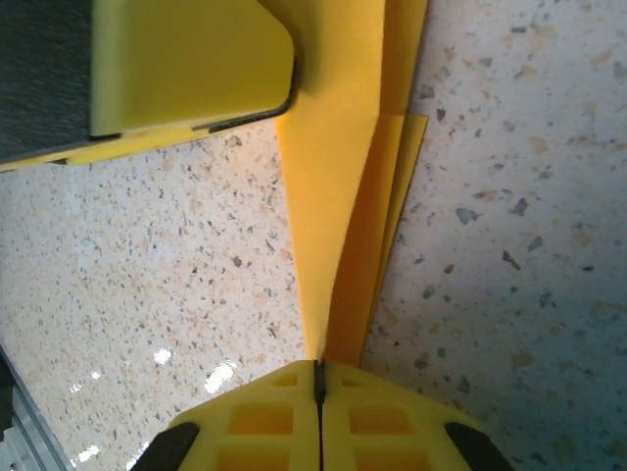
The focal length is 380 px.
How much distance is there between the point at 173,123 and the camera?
0.066 metres

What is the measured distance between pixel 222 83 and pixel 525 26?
0.055 meters

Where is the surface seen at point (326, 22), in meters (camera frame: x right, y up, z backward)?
(0.003, 0.046, -0.081)

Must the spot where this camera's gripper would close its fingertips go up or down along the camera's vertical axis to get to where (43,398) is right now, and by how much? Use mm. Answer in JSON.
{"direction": "down", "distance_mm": 72}

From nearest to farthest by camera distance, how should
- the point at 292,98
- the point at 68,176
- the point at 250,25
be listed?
1. the point at 250,25
2. the point at 292,98
3. the point at 68,176

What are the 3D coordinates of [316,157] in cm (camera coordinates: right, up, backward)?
(0.0, 1.9, -9.1)

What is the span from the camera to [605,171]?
0.206 feet

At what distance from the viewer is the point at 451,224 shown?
0.260 ft

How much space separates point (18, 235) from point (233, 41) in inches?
10.21

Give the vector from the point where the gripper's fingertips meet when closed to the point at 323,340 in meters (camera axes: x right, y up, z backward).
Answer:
(0.001, 0.009, -0.004)

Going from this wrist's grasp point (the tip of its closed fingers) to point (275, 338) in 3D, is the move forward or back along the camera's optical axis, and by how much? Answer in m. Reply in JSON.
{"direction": "forward", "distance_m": 0.021}

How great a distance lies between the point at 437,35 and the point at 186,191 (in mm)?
93

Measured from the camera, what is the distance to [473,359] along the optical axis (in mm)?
79

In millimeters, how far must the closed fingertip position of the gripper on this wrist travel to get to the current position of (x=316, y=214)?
41

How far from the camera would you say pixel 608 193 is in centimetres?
6.3

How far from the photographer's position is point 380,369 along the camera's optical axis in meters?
0.093

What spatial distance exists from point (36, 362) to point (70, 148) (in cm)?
26.3

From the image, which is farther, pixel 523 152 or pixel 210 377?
pixel 210 377

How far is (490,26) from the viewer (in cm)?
7.1

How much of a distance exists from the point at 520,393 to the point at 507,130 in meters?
0.051

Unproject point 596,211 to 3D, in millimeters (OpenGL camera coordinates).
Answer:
(48, 5, -64)

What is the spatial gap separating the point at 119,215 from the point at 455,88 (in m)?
0.144

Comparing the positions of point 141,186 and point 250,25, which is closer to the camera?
point 250,25

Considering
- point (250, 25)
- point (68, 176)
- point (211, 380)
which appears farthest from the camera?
point (68, 176)

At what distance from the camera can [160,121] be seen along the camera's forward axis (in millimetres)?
63

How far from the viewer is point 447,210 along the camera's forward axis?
7.9cm

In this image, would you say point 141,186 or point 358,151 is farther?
point 141,186
